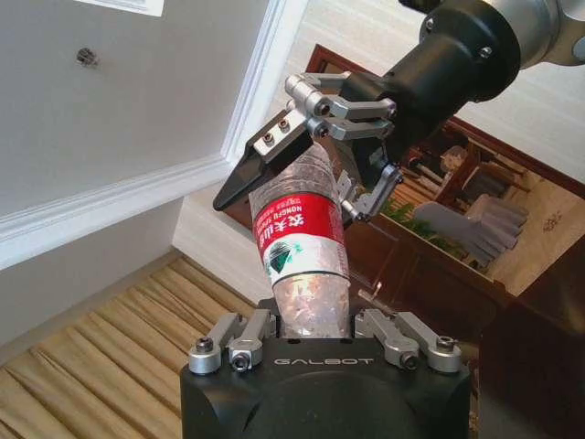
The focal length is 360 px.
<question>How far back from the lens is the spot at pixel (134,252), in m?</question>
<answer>2.274 m</answer>
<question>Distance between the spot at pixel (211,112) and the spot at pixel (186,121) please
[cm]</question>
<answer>26.2 cm</answer>
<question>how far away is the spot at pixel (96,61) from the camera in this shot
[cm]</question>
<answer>154.7 cm</answer>
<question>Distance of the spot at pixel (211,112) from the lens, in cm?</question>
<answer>254.1 cm</answer>
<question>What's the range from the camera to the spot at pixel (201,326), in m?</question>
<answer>2.638 m</answer>
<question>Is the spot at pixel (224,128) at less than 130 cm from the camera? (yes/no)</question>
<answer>no</answer>
